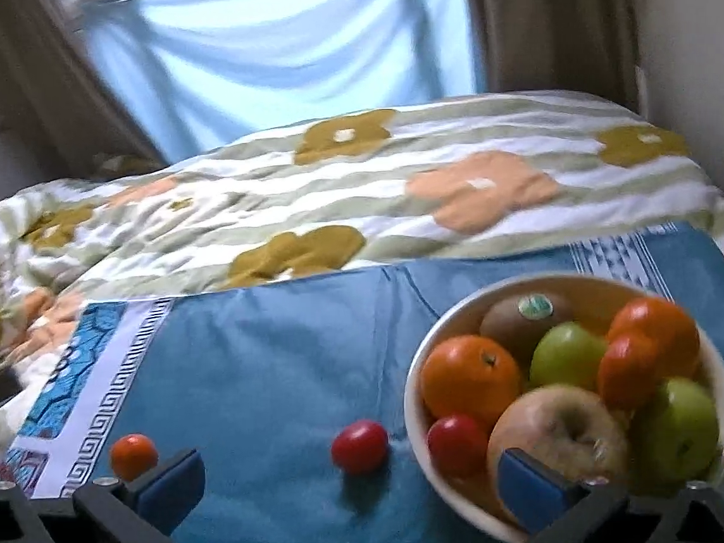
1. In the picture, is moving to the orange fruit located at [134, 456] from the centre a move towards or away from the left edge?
towards
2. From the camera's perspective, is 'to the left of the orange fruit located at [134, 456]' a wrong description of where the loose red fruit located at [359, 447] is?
yes
